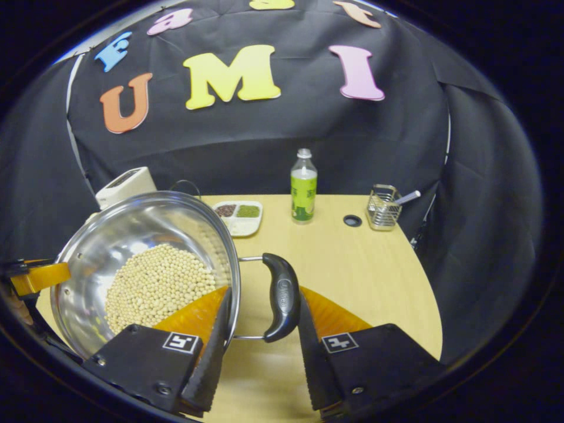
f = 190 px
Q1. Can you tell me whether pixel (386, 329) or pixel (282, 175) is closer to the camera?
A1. pixel (386, 329)

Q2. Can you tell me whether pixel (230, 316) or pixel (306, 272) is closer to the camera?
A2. pixel (230, 316)

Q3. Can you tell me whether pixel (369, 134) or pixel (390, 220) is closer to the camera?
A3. pixel (390, 220)

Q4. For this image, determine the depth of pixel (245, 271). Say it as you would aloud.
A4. thirty-eight centimetres

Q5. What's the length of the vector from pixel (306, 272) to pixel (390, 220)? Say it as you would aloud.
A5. twenty-seven centimetres

